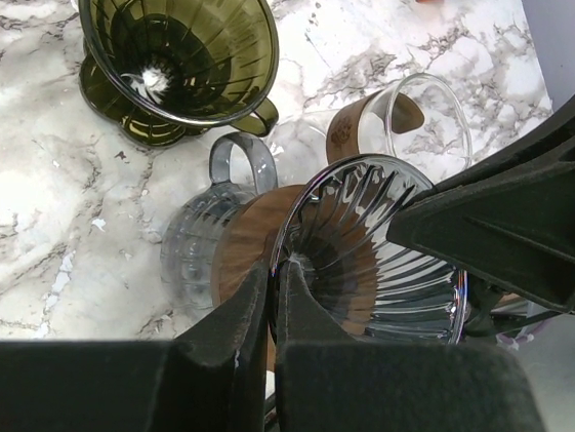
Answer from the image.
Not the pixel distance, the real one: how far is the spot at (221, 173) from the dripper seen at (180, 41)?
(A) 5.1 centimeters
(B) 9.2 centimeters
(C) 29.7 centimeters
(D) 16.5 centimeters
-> B
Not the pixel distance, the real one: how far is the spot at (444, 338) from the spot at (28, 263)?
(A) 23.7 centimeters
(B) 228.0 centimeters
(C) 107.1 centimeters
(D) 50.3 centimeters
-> A
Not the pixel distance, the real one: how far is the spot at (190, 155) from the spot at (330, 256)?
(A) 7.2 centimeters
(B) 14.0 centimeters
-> B
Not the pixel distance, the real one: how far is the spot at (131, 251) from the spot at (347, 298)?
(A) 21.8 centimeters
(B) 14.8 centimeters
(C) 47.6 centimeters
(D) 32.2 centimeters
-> B
